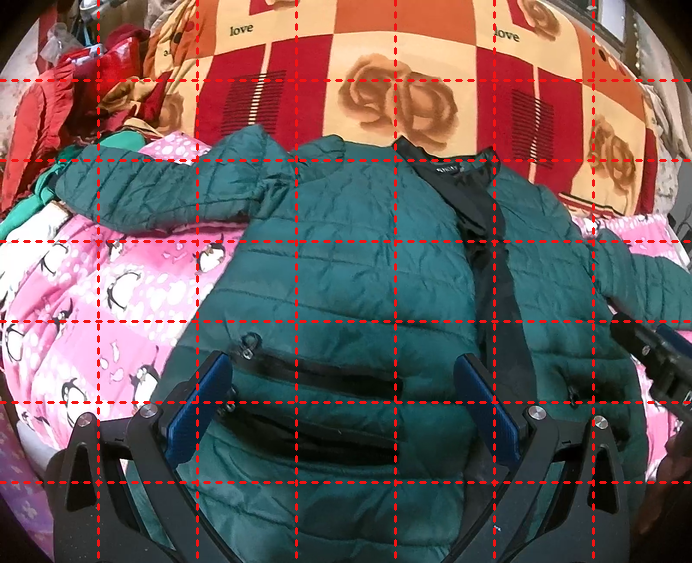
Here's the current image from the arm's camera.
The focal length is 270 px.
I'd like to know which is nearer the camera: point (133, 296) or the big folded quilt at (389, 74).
Point (133, 296).
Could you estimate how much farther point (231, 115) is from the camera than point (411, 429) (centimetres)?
26.1 cm.
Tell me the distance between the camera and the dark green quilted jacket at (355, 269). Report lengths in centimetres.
21.0 cm.
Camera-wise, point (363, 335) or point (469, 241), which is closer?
Point (363, 335).
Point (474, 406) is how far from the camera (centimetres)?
8.7 cm.
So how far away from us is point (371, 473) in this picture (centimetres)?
11.8 cm.
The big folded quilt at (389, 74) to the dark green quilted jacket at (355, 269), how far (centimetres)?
37.1 cm.
